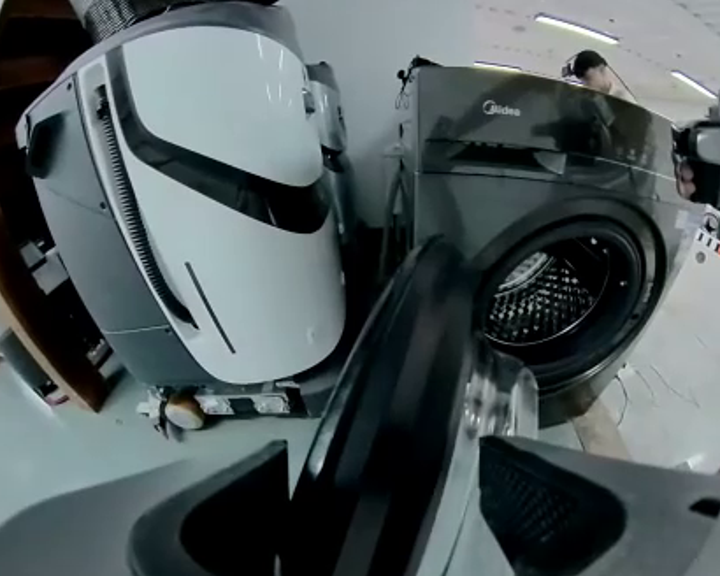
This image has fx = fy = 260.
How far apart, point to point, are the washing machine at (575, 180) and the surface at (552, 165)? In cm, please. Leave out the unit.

4.3

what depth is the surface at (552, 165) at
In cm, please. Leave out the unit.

29.3

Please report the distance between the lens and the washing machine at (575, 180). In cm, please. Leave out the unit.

29.4

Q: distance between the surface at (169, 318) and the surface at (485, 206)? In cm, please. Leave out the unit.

65.9

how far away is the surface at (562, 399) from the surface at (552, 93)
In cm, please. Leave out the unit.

71.0

